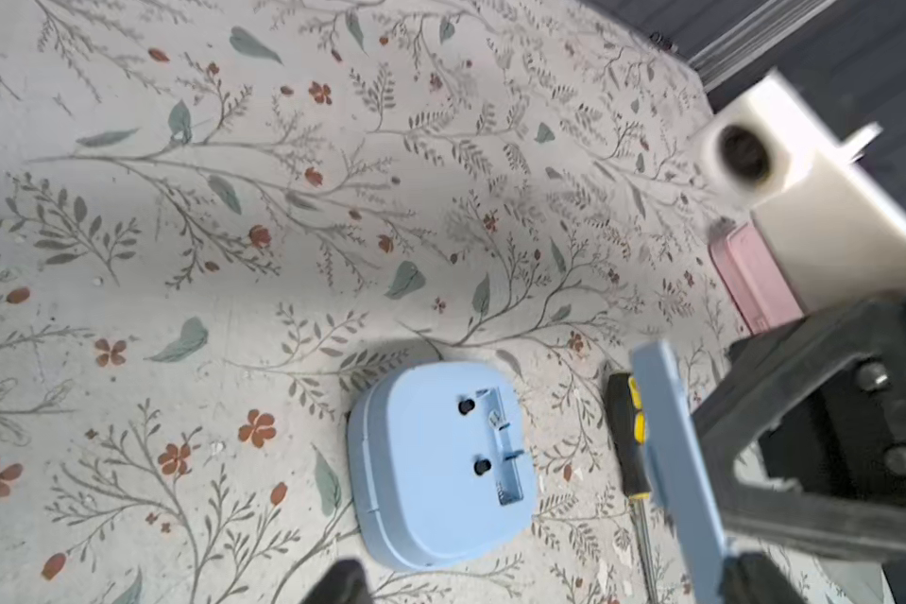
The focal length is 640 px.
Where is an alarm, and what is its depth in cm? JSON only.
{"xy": [437, 470], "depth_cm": 30.4}
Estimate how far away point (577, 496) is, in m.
0.41
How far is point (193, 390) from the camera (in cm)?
27.9
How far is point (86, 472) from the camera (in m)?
0.24
